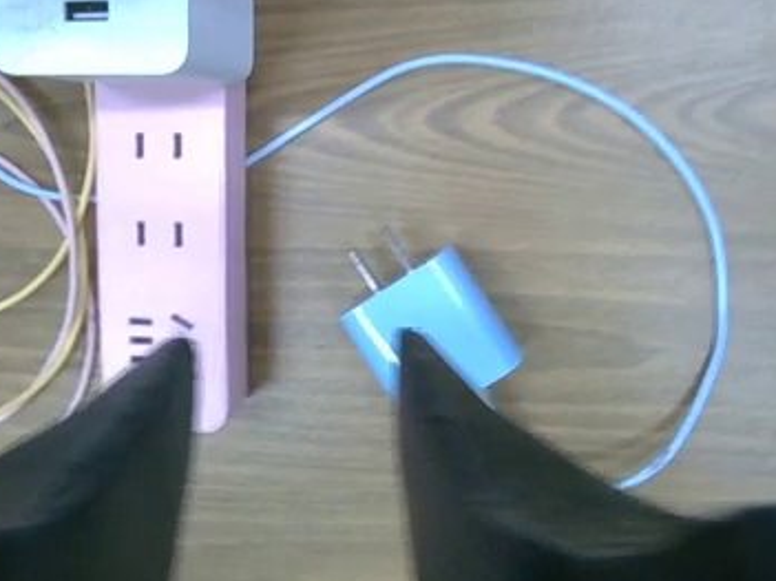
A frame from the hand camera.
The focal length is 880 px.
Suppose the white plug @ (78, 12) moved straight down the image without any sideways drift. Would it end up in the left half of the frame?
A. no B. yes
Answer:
B
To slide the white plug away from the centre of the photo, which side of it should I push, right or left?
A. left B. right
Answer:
B
